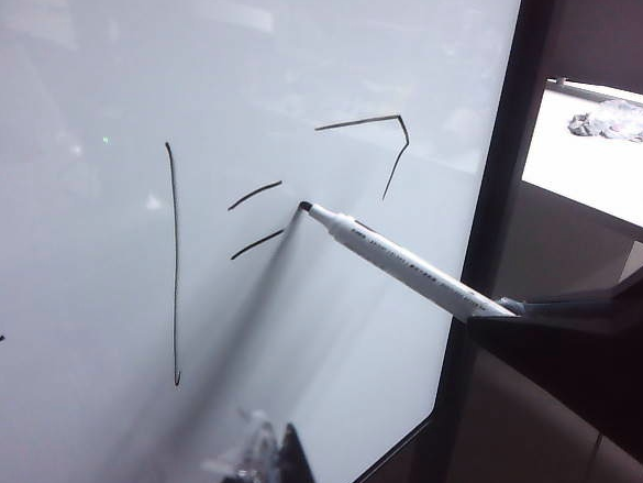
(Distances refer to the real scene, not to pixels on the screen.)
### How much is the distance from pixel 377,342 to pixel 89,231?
About 253 millimetres apart.

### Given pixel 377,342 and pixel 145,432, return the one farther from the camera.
The more distant is pixel 377,342.

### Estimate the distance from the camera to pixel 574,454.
Approximately 1293 millimetres.

